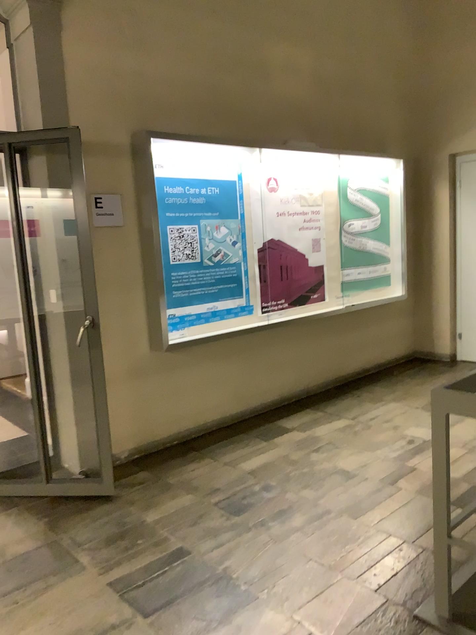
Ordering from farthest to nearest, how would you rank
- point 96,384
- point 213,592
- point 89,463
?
point 89,463 → point 96,384 → point 213,592

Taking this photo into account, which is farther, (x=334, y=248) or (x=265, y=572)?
(x=334, y=248)

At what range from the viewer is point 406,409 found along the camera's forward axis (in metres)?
4.34

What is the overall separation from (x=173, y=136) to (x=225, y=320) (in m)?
1.42

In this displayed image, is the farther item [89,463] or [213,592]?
[89,463]

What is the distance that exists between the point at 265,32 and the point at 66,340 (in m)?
2.95

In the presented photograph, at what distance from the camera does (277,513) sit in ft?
9.28

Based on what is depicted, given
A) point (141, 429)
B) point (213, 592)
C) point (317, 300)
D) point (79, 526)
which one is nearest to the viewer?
point (213, 592)

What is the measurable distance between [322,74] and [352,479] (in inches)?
139

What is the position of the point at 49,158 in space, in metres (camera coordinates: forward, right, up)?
(3.16, -1.12, 0.91)

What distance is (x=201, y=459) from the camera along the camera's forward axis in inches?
142

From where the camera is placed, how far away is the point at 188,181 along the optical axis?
3.83 meters

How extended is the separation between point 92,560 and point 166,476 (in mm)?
912

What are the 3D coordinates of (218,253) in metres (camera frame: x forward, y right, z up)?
(4.09, -0.15, 0.45)

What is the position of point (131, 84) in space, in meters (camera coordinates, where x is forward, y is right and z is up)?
(3.53, -0.71, 1.51)

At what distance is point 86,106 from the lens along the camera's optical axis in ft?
10.9

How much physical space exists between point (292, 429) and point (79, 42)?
10.0 feet

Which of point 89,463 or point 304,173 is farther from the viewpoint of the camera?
point 304,173

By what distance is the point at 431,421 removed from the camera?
1.91 metres

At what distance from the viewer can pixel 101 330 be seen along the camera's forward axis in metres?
3.53

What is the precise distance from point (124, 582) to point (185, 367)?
6.07ft

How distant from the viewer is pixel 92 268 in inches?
120

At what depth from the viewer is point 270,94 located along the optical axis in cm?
439
